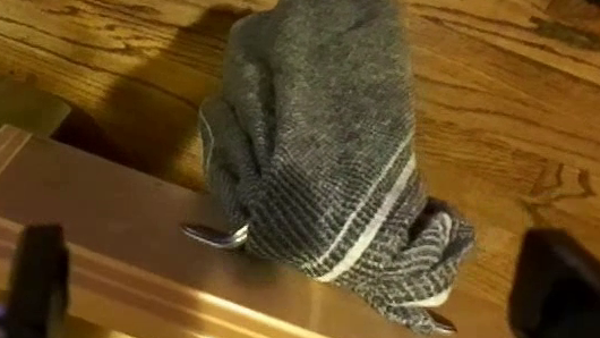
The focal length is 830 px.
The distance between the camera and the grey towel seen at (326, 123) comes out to 43.6 centimeters.
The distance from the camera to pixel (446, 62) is 121.6 centimeters.
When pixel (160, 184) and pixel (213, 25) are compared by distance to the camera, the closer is pixel (160, 184).
